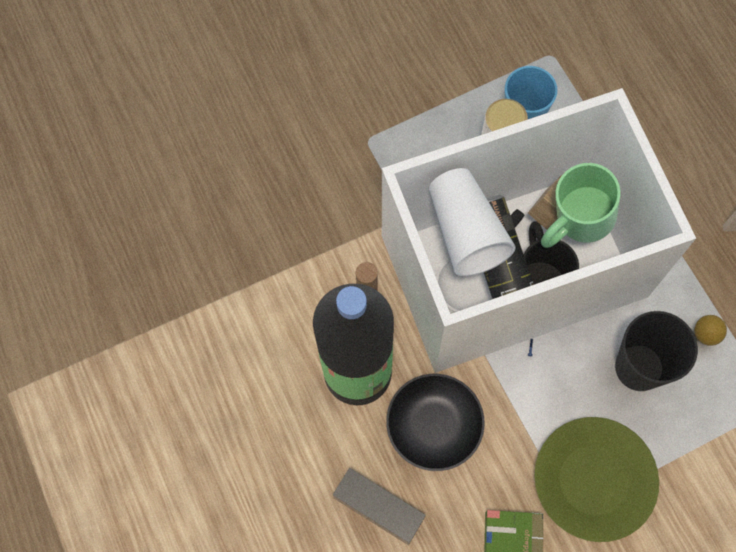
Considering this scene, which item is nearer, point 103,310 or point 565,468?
point 565,468

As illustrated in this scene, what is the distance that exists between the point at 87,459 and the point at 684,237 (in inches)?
30.43

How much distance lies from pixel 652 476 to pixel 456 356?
0.919 feet

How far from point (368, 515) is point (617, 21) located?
163.6 cm

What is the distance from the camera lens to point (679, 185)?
7.705ft

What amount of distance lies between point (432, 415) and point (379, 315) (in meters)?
0.273

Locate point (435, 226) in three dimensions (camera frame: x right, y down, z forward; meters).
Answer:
(0.091, -0.066, 1.403)

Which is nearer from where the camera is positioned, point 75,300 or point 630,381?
point 630,381

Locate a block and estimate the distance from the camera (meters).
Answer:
[379,506], 1.252 meters

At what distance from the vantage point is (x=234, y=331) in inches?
53.72

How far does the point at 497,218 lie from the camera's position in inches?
47.26

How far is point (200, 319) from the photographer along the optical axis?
4.496ft

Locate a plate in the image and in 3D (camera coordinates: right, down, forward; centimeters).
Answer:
[596, 479], at (28.4, 25.3, 129.2)

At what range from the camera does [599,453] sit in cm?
130.2

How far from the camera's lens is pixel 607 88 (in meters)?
2.429

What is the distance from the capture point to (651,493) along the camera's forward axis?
127.3cm

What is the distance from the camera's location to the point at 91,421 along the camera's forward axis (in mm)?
1329

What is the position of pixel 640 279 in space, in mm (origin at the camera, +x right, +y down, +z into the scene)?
(328, 4, 1255)
